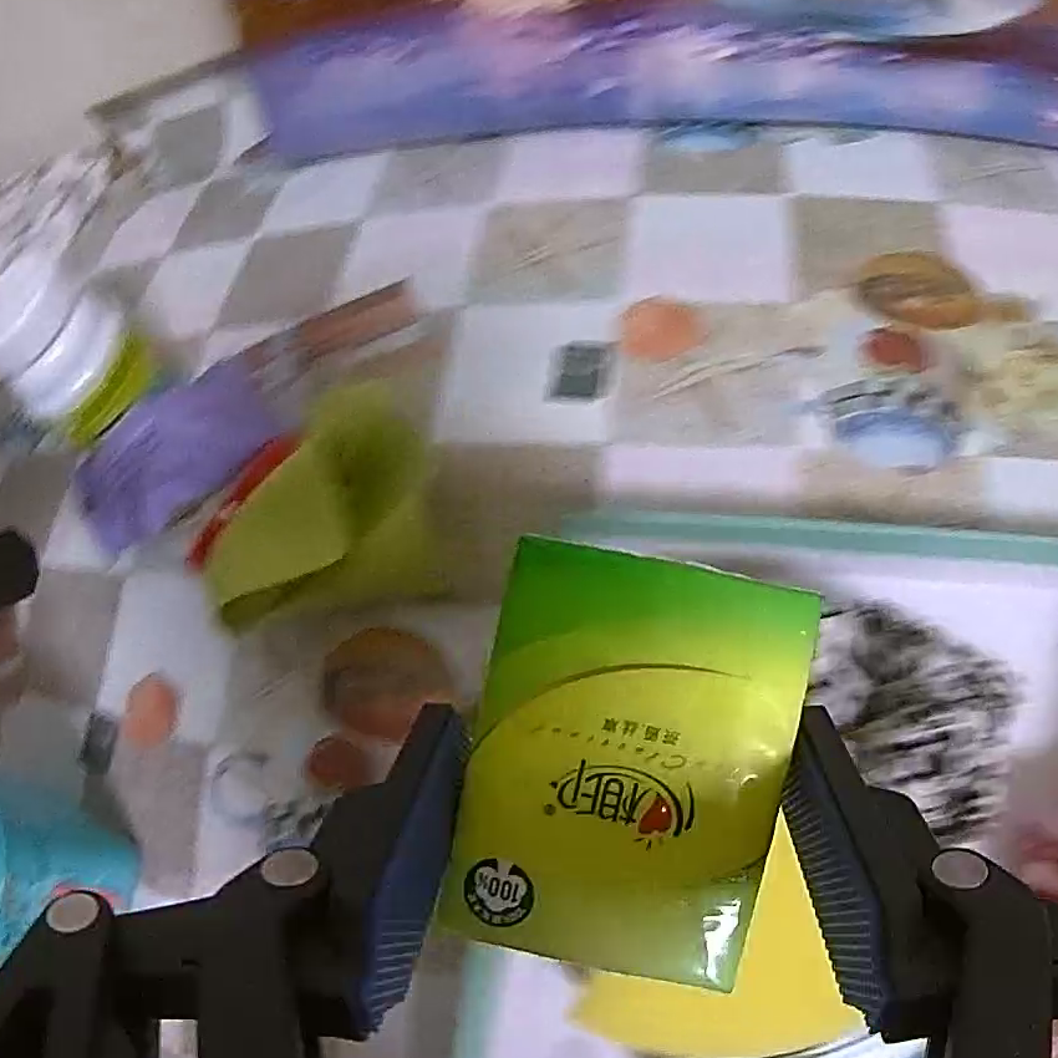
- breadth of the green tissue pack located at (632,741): 1.8 in
